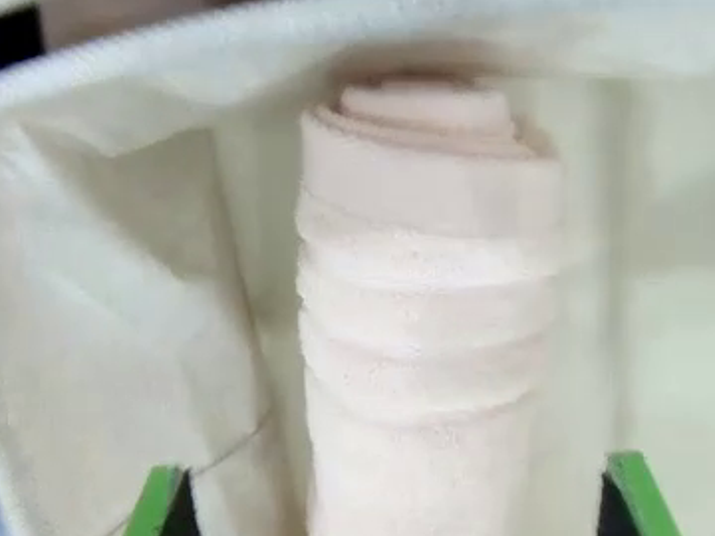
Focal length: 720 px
Pixel x=586, y=239 is how far from the camera?
Measured from the camera, pixel x=586, y=239 is 230 millimetres away.
How much further from the camera does pixel x=690, y=350 appear to be than pixel x=173, y=477?
Relative to the camera, pixel x=690, y=350 is deeper than pixel x=173, y=477 by 100 millimetres.
I'd like the distance from the camera to pixel x=396, y=449.
The photo places pixel x=396, y=449 at a depth of 202 millimetres.
How far into the scene is pixel x=686, y=449, counting from the camera?
The camera's distance to pixel x=686, y=449 comes out to 243 millimetres.
